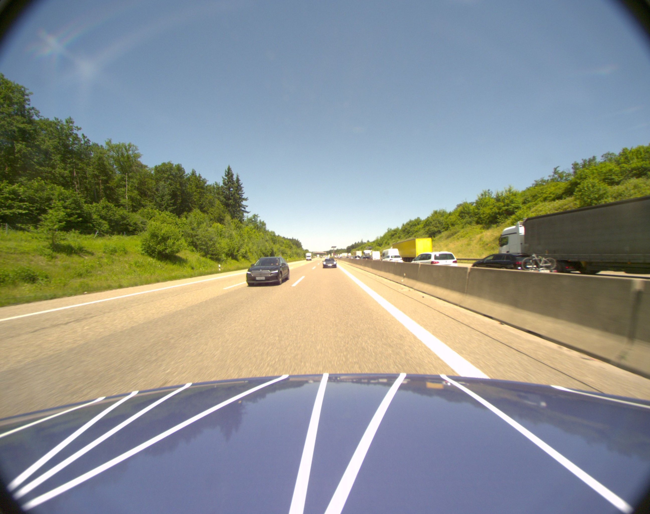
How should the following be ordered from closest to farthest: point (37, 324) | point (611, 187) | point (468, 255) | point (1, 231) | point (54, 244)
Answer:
point (37, 324), point (54, 244), point (1, 231), point (611, 187), point (468, 255)

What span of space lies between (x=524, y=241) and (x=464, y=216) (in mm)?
51370

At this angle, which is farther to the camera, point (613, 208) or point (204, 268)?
point (204, 268)

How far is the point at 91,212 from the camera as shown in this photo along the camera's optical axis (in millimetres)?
25889

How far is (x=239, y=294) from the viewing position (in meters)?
10.7

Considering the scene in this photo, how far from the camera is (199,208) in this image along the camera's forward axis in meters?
78.9

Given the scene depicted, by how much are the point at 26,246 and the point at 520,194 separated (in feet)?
227

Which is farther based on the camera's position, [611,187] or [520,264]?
[611,187]

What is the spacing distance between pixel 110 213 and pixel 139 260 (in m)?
12.1

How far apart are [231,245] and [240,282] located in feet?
92.8

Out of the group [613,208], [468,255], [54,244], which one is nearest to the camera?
[613,208]

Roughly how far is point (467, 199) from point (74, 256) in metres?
74.6

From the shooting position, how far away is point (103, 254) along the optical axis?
64.3 feet

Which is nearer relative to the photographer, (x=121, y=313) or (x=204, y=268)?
(x=121, y=313)

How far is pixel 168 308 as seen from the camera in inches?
321

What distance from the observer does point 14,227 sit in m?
20.4

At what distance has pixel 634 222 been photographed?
10830mm

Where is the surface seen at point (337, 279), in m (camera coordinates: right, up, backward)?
(0.76, -1.39, -15.86)

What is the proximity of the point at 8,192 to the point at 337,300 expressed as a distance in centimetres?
3214

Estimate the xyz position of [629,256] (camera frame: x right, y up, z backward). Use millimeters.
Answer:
(14510, 157, -10919)

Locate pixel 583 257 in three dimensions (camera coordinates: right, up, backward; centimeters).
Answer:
(1472, 13, -1306)

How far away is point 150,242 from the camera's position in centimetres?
2381

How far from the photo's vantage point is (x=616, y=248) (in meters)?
11.5
